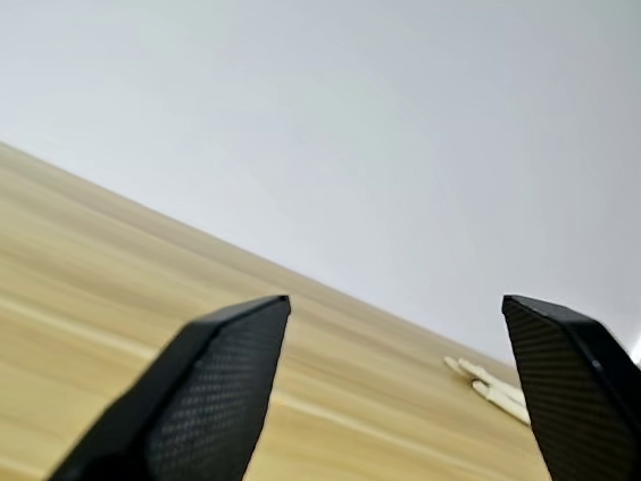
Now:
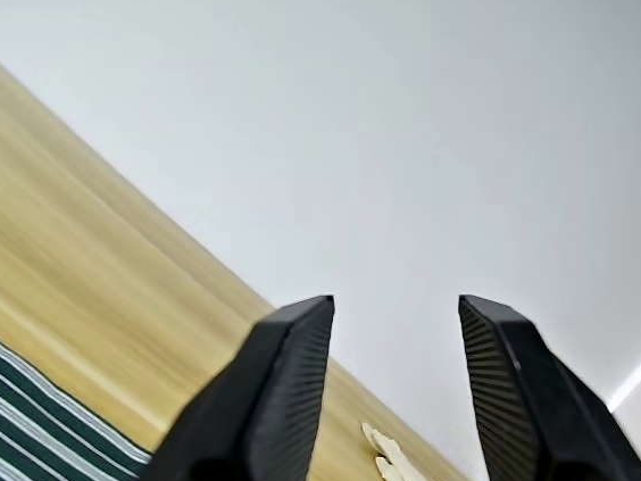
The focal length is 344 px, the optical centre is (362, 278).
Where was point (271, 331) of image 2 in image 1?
on the gripper
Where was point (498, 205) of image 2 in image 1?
[529, 73]
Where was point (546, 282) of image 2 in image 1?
[602, 146]
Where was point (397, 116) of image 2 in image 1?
[390, 3]
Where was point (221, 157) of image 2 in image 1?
[216, 115]
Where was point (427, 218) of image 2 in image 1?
[456, 113]
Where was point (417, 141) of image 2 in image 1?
[421, 25]
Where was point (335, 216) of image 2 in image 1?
[356, 143]
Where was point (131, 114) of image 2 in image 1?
[108, 96]
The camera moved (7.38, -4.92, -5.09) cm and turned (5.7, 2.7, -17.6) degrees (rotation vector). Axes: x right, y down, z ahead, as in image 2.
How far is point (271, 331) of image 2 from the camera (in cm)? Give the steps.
Same point in image 1: it moves with the camera, so can't triangulate
Depth ≈ 7.0 cm
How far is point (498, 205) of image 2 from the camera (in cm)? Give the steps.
Same point in image 1: (529, 73)
Lens distortion: small
Corrected for the turn = (529, 73) rotated by (-5.7, -2.7, 17.6) degrees = (548, 173)
Disparity in x = 548 - 498 = 50 px
Pixels from centre = 548 - 362 = 186 px
Depth = (focal length * move right - pixels from centre * move ahead) / disparity = (344 * 7.38 - 186 * (-5.09)) / 50 = (2538.72 - (-946.74)) / 50 = 3485.46 / 50 = 69.7 cm
